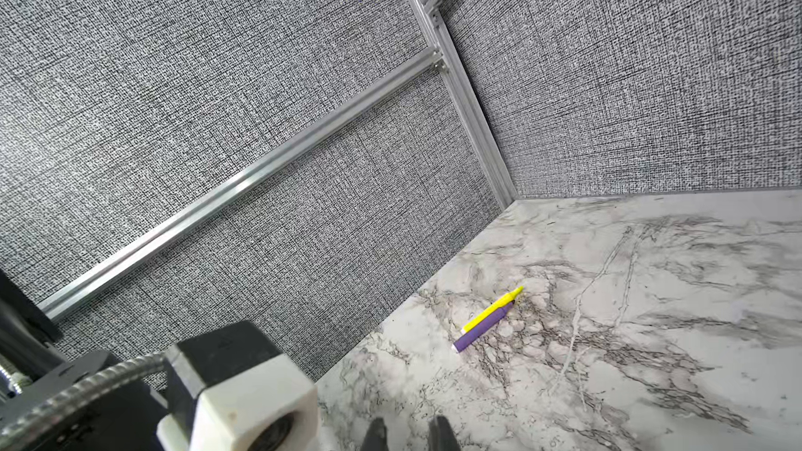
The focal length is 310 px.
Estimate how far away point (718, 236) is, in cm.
38.3
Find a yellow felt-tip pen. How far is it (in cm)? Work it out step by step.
Location: (511, 295)
Edge pixels: (461, 330), (523, 287)
Span in the image = sqrt((523 - 461)**2 + (330 - 287)**2) = 75 px
Actual span ~ 12.2 cm
Depth = focal length * actual span / span in the image = 310 * 12.2 / 75 = 50.4 cm
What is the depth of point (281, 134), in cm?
62.6
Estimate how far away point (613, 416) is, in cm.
29.4
